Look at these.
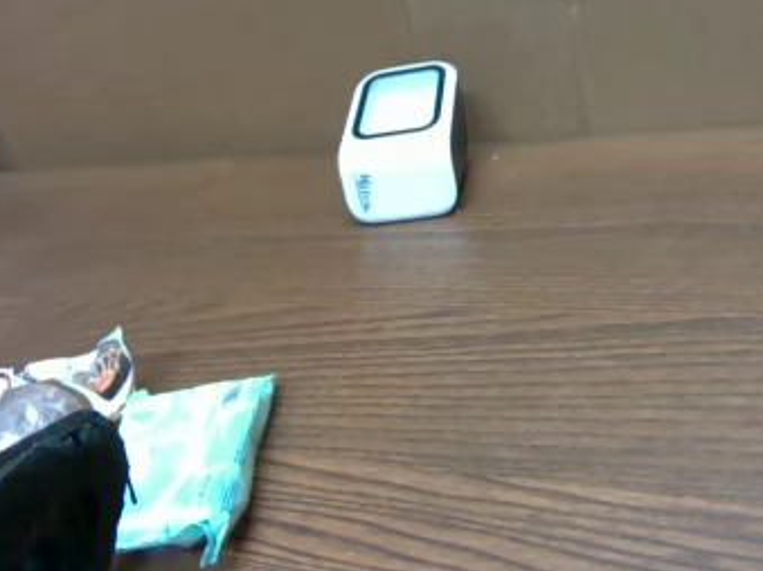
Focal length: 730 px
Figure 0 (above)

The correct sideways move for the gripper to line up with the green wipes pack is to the left.
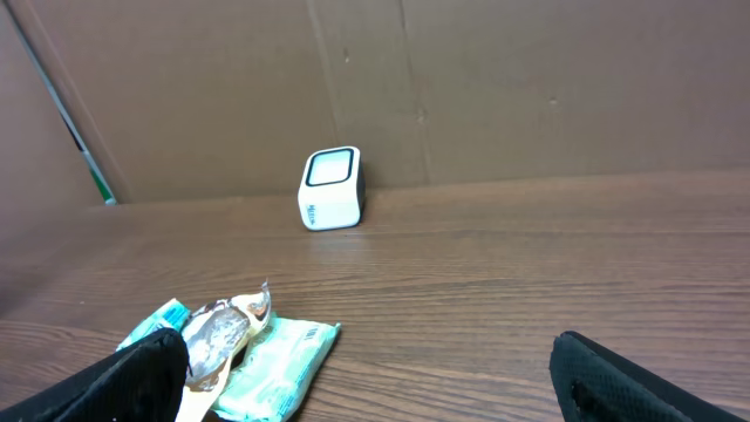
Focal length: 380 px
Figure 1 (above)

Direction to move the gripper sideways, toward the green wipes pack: left.
